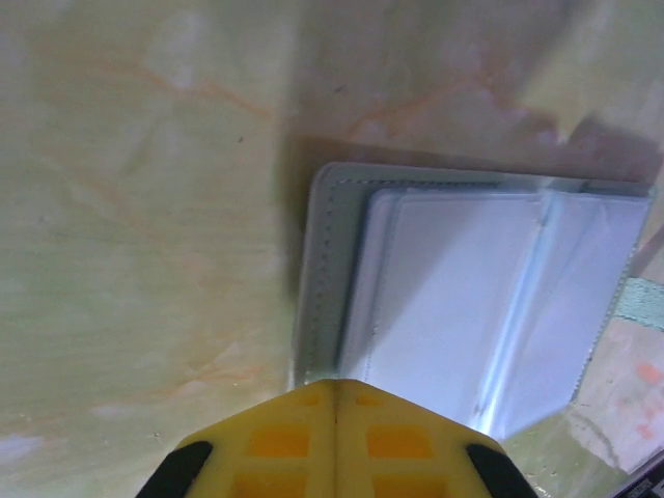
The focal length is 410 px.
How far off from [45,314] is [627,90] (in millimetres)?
173

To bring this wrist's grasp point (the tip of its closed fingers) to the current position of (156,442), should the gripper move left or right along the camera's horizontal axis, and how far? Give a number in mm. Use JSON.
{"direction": "left", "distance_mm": 39}

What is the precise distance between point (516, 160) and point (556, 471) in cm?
21.7

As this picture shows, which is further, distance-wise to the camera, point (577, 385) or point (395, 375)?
point (577, 385)

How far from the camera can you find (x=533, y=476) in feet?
0.729

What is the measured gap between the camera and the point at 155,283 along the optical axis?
0.245 feet

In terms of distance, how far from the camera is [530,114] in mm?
113

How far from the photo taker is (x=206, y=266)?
0.258 ft

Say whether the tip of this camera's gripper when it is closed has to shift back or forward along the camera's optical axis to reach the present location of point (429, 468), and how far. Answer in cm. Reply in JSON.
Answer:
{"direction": "back", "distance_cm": 3.7}

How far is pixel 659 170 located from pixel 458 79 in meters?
0.131

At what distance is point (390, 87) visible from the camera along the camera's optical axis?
0.086 m

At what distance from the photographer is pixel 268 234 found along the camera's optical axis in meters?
0.083

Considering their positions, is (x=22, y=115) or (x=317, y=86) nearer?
(x=22, y=115)

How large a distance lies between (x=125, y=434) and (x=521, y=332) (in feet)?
0.389

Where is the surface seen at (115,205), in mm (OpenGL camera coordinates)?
(-36, 7, -67)

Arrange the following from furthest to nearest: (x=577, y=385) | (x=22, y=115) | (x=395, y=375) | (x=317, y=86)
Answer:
1. (x=577, y=385)
2. (x=395, y=375)
3. (x=317, y=86)
4. (x=22, y=115)

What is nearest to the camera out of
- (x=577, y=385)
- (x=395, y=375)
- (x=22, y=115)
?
(x=22, y=115)

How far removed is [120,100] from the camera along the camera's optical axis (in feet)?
0.203

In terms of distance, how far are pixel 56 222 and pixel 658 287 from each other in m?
0.225

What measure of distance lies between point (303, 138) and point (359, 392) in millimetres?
52

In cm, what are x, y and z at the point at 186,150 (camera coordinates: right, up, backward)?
(-2.5, 1.7, -6.9)

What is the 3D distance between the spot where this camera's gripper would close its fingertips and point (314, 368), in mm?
6

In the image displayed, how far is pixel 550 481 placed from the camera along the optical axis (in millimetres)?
241

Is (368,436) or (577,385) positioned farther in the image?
(577,385)

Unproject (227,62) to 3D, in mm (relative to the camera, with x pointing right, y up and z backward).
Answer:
(-17, 31, -68)

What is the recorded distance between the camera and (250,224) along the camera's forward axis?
8.0 cm

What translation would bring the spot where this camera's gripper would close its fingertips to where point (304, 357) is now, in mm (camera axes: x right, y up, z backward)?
(-8, 4, 0)
